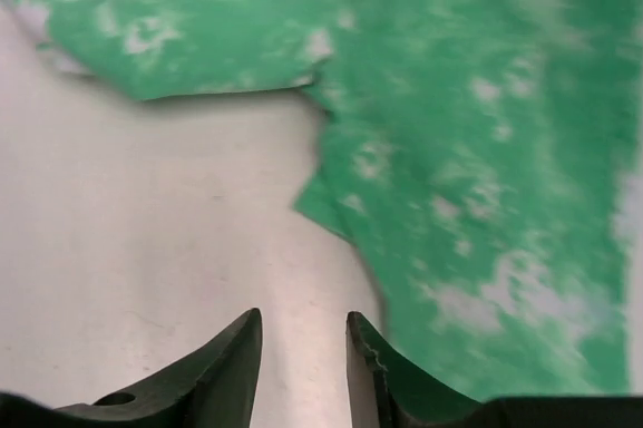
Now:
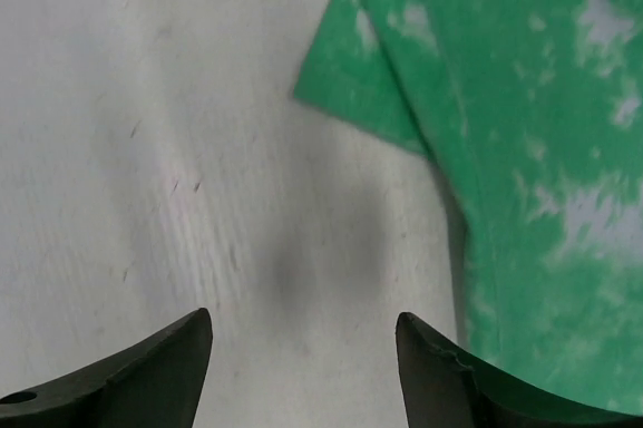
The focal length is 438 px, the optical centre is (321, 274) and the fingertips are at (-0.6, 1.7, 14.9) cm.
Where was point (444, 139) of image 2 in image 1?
[370, 254]
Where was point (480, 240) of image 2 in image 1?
[394, 310]
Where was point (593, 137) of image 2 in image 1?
[448, 259]
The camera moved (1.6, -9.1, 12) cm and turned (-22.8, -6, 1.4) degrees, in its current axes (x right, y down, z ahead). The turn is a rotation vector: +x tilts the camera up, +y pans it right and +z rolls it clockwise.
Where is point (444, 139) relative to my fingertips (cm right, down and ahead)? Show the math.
Match in image 1: (370, 254)
Lens distortion: small
Corrected for the turn = (370, 254) rotated by (22.8, 6, -1.4) degrees = (423, 61)
Disparity in y = 61 - 139 = -78 px
Pixels from centre = 61 - 274 = -213 px
Depth = (focal length * move down - pixels from centre * move ahead) / disparity = (438 * (-9.1) - (-213) * 12) / (-78) = (-3985.8 - (-2556)) / (-78) = -1429.8 / (-78) = 18.3 cm
Right of the camera = (x - centre x) * depth / focal length = (444 - 321) * 18.3 / 438 = 5.1 cm
Down from the camera = (y - centre y) * depth / focal length = (139 - 274) * 18.3 / 438 = -5.6 cm
Offset = (right, down, depth) - fingertips = (5.1, -5.6, 18.3) - (-0.6, 1.7, 14.9) = (5.7, -7.3, 3.4) cm
Between the fingers? no
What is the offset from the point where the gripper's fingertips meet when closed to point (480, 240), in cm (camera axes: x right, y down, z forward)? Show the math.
Match in image 1: (394, 310)
Lens distortion: small
Corrected for the turn = (394, 310) rotated by (22.8, 6, -1.4) degrees = (446, 127)
Disparity in y = 127 - 240 = -113 px
Pixels from centre = 127 - 274 = -147 px
Depth = (focal length * move down - pixels from centre * move ahead) / disparity = (438 * (-9.1) - (-147) * 12) / (-113) = (-3985.8 - (-1764)) / (-113) = -2221.8 / (-113) = 19.7 cm
Right of the camera = (x - centre x) * depth / focal length = (480 - 321) * 19.7 / 438 = 7.2 cm
Down from the camera = (y - centre y) * depth / focal length = (240 - 274) * 19.7 / 438 = -1.5 cm
Offset = (right, down, depth) - fingertips = (7.2, -1.5, 19.7) - (-0.6, 1.7, 14.9) = (7.8, -3.2, 4.8) cm
Between the fingers? no
